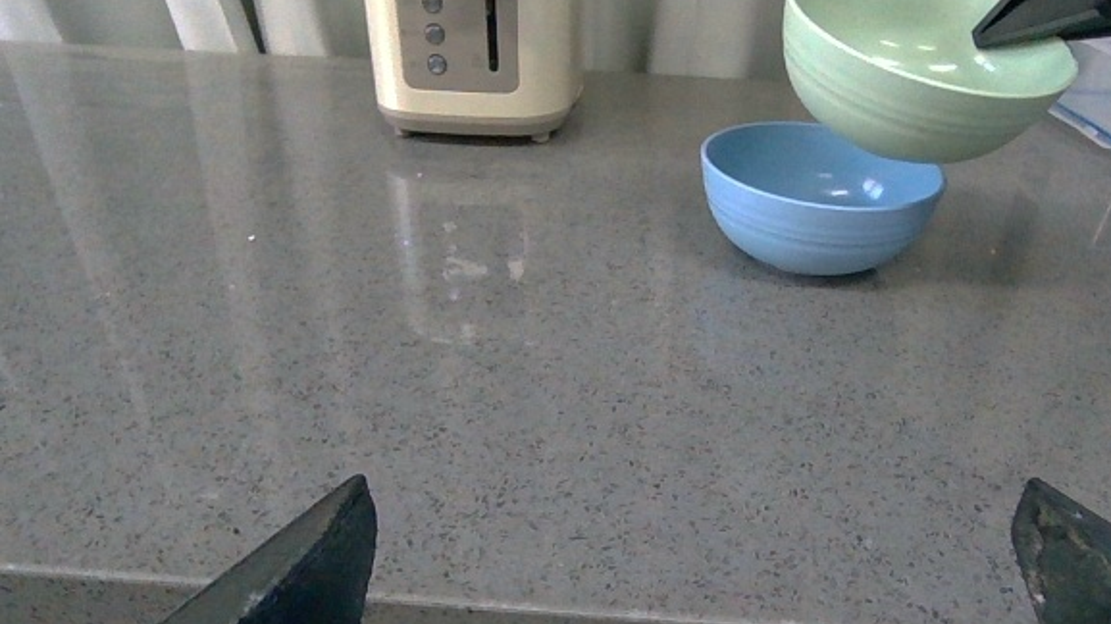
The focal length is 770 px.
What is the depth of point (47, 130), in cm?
59.0
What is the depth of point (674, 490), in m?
0.28
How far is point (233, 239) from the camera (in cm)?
44.0
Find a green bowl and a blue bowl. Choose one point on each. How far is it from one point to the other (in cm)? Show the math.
Green bowl: at (938, 97), depth ≈ 33.3 cm
Blue bowl: at (815, 207), depth ≈ 36.5 cm
Offset across the image ≈ 6.3 cm
Depth offset = 36.5 - 33.3 = 3.2 cm
Straight-line distance = sqrt(offset across the image^2 + depth offset^2) = sqrt(6.3^2 + 3.2^2) = 7.1 cm
